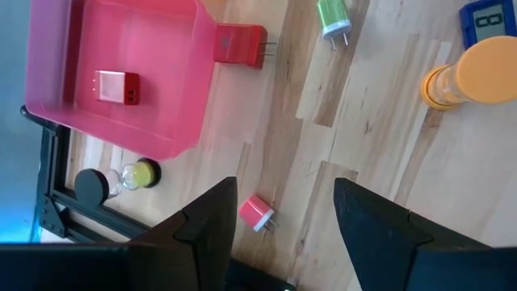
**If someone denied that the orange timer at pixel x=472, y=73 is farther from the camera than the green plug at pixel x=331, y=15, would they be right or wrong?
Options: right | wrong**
right

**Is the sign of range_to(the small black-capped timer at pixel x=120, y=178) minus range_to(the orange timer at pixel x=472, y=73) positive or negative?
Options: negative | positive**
positive

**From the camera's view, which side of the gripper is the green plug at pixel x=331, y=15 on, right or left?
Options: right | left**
right

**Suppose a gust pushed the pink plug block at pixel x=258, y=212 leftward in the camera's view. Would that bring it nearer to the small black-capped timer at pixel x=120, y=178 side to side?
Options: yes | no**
yes

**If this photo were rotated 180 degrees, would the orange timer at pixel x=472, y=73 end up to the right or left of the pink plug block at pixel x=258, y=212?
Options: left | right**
left

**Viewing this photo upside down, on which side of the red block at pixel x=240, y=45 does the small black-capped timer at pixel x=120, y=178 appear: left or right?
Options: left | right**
right

